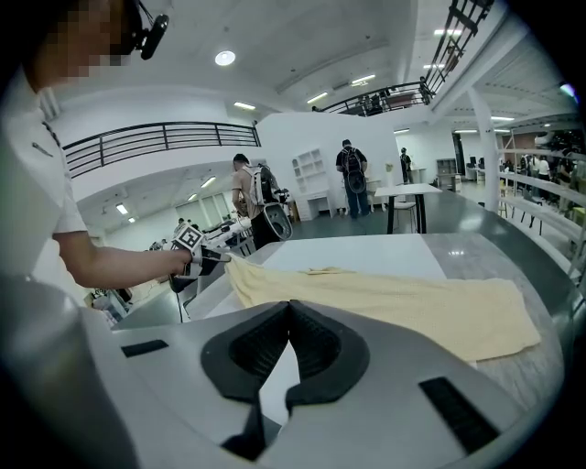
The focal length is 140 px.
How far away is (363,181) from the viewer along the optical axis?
2675 millimetres

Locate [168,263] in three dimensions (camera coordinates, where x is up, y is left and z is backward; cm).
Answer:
(-9.6, 36.0, -32.7)

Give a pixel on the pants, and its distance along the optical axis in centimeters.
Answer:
(394, 299), 28.1 centimeters

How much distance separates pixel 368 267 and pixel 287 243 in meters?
0.516

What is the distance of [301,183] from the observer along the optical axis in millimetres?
4124

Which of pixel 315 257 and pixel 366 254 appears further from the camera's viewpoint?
pixel 315 257

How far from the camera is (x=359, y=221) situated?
2.846 metres

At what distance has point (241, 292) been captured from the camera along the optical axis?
1.580 ft

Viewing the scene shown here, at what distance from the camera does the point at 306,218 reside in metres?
4.126

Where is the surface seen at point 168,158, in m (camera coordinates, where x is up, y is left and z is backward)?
(1.652, 2.783, -2.341)

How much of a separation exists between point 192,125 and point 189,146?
0.690 meters

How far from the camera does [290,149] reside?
3.926 metres

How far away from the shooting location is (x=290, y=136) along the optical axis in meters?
3.764

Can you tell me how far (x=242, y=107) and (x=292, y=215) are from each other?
5.919 m

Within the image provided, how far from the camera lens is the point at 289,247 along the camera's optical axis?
78.4cm

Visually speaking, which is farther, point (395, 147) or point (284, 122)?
point (284, 122)

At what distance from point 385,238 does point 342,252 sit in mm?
210

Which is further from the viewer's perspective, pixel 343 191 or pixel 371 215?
pixel 343 191
